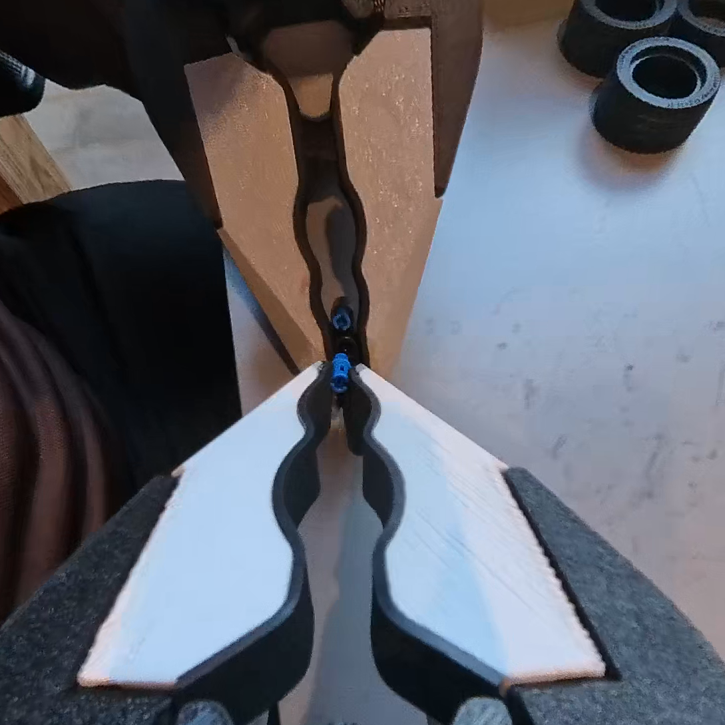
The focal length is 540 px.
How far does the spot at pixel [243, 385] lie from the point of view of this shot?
The spot at pixel [243, 385] sits about 20.1 cm away.
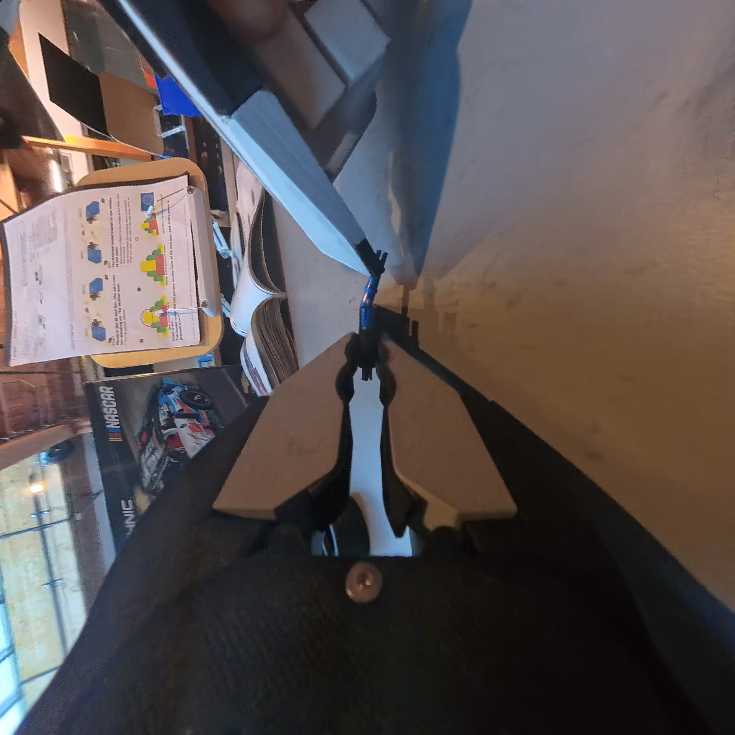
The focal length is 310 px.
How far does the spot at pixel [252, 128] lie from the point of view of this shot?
The spot at pixel [252, 128] sits about 8.7 cm away.
